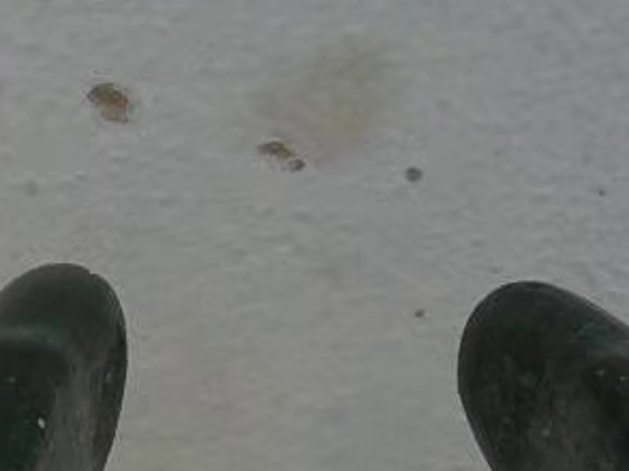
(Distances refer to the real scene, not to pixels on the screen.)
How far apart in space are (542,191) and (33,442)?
15.2 centimetres

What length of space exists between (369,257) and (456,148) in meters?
0.032

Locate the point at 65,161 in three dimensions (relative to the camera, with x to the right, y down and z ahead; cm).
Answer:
(-5.4, -1.6, 18.4)

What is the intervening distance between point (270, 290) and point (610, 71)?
86 millimetres

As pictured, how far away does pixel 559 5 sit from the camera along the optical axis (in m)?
0.177

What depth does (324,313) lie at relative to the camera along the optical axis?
0.207m

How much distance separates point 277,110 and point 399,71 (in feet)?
0.085

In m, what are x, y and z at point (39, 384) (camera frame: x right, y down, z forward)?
(-0.023, 0.012, 0.071)

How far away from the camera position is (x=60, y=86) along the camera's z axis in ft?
0.576

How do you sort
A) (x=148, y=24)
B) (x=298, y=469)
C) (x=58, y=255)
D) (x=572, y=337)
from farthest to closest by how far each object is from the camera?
(x=298, y=469)
(x=58, y=255)
(x=148, y=24)
(x=572, y=337)

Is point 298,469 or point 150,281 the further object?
point 298,469

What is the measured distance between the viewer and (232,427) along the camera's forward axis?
0.220 meters

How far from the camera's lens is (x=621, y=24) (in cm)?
18.0

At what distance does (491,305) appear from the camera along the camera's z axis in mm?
104

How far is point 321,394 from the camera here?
21.8 centimetres

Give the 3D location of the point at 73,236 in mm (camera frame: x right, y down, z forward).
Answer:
(-54, 0, 192)

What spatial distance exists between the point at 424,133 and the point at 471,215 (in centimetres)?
2.3

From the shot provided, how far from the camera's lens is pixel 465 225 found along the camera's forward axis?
19.9cm

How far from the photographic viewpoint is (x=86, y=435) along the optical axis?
82 mm

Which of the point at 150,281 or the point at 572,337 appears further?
the point at 150,281

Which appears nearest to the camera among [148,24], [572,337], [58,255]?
[572,337]
